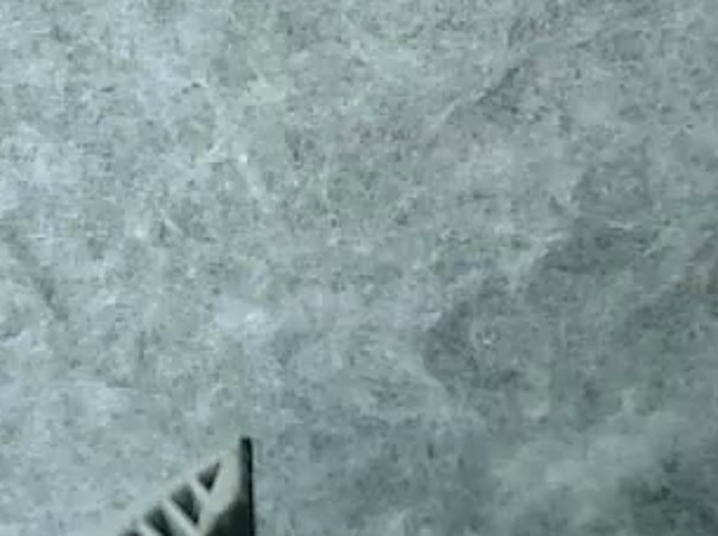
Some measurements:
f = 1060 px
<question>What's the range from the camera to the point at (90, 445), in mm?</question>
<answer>about 159 millimetres</answer>
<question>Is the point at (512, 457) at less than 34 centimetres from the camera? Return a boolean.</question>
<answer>true</answer>
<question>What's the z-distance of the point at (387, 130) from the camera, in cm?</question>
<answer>about 17.7 centimetres</answer>
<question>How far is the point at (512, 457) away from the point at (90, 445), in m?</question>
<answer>about 0.063 metres</answer>
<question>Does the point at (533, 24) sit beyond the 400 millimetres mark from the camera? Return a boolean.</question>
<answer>false</answer>
